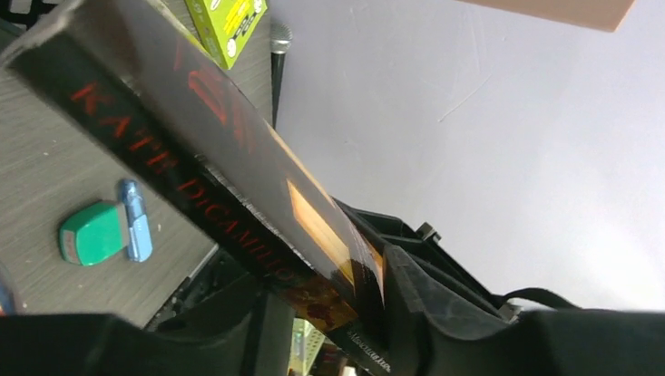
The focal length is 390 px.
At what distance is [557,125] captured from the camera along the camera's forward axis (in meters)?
0.671

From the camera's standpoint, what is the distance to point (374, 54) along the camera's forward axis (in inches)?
27.26

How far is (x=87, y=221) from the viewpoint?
31.5 cm

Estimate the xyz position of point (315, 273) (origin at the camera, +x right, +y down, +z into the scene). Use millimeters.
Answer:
(-4, 20, 91)

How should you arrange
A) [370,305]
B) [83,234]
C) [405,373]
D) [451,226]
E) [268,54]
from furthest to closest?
[451,226] > [268,54] > [83,234] > [370,305] > [405,373]

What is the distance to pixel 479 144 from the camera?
0.721 meters

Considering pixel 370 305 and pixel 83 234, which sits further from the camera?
pixel 83 234

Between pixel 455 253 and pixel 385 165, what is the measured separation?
0.254 meters

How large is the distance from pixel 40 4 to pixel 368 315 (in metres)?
0.263

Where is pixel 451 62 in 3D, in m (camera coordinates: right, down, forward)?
(0.203, -0.213, 0.668)

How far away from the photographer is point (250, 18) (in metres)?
0.528

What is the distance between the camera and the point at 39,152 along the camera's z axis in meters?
0.285

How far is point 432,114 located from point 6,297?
0.645 metres

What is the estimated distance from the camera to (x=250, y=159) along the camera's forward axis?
0.085m

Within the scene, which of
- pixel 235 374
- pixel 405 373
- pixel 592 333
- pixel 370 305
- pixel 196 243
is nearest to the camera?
pixel 592 333

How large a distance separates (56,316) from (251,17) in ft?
1.816

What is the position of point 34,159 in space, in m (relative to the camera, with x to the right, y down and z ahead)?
(-0.212, -0.021, 0.283)

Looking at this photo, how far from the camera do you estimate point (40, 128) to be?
28.4 centimetres

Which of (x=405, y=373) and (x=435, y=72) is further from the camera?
(x=435, y=72)

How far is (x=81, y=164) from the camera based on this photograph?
32.3cm

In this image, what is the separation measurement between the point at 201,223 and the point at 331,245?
39mm

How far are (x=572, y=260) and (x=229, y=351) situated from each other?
0.897 m

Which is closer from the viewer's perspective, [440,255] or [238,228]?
[238,228]
